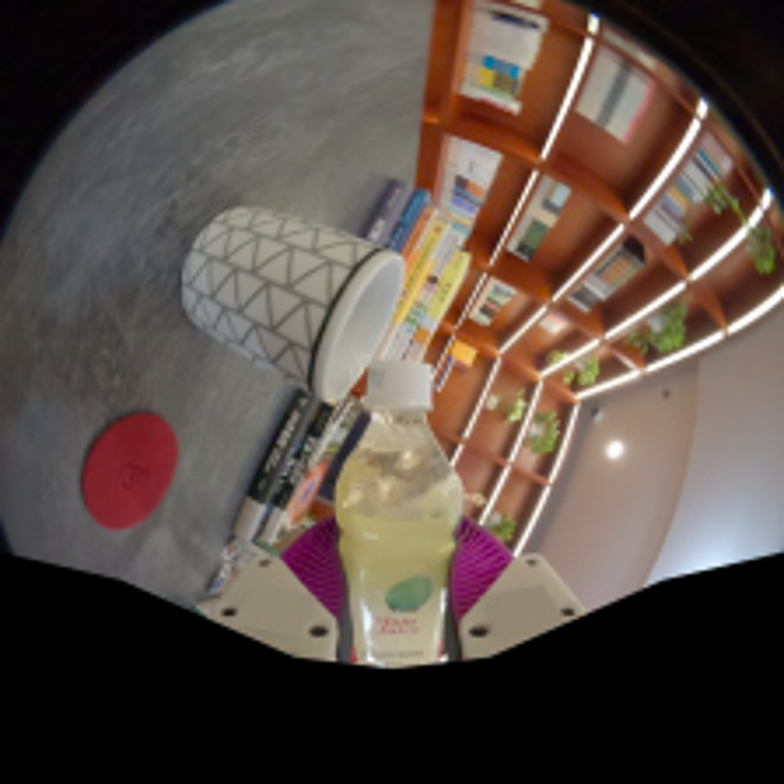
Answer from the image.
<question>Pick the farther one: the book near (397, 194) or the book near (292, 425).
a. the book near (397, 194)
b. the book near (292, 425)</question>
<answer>b.</answer>
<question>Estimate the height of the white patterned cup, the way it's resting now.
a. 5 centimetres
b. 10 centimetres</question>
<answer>b.</answer>
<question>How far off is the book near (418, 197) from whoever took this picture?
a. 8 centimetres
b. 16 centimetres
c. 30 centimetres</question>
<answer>c.</answer>
